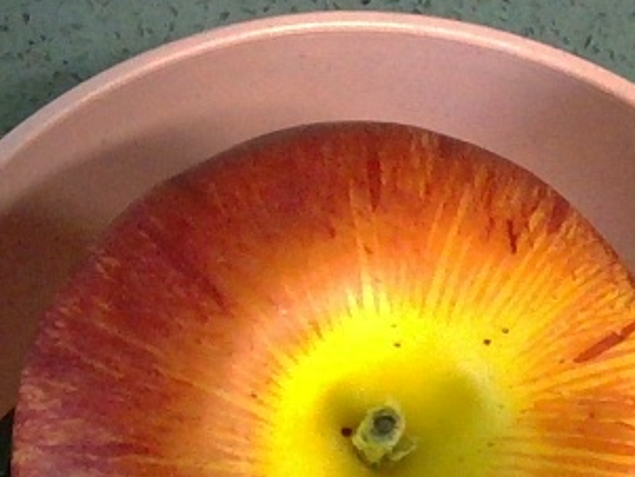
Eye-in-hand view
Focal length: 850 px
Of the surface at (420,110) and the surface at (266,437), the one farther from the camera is the surface at (420,110).
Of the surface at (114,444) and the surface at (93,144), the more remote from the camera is the surface at (93,144).
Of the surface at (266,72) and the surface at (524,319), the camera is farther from the surface at (266,72).
